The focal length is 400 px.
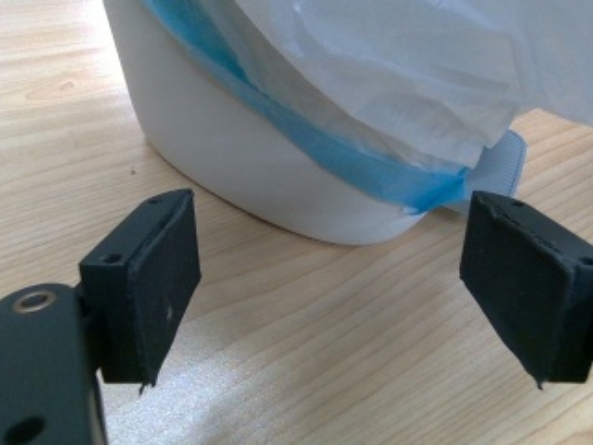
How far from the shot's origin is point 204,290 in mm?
179

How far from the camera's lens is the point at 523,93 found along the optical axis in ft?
0.316

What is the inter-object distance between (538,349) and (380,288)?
0.109 metres

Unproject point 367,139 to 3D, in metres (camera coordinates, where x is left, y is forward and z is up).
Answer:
(-0.024, 0.134, 0.028)

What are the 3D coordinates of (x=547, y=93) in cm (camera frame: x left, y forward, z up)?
(-5.8, 9.1, 3.0)

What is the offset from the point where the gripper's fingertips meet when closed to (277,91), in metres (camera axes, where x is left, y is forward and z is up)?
(0.013, 0.022, 0.037)

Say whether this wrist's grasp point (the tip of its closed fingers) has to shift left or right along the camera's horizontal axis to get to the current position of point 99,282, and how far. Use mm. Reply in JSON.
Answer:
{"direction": "left", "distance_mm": 43}

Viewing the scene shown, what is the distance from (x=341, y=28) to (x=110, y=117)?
0.195 m

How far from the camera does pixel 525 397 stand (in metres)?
0.163

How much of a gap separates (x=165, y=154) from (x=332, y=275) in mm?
108

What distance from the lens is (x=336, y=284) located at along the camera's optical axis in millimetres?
188

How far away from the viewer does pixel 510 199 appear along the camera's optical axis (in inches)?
3.92

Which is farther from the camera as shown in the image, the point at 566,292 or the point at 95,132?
the point at 95,132

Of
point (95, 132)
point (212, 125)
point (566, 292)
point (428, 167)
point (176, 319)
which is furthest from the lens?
point (95, 132)

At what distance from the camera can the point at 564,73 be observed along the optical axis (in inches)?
3.25

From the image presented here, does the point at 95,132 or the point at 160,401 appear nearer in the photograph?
the point at 160,401

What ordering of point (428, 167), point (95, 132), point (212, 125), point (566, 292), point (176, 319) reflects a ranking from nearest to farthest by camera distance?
point (566, 292), point (176, 319), point (428, 167), point (212, 125), point (95, 132)

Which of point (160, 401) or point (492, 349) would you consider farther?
point (492, 349)

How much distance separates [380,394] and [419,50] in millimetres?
127

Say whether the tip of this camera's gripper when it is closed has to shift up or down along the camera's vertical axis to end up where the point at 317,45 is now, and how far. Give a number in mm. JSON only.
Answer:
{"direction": "up", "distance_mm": 35}

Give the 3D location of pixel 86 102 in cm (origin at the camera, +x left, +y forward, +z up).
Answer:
(12.7, 24.5, 7.2)

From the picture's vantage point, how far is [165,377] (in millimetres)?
155

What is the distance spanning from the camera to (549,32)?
0.076 meters

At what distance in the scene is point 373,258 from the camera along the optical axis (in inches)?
7.81

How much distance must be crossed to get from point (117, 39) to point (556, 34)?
0.168 metres

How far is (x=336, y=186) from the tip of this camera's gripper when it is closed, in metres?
0.055

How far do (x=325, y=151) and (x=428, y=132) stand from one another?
0.038 metres
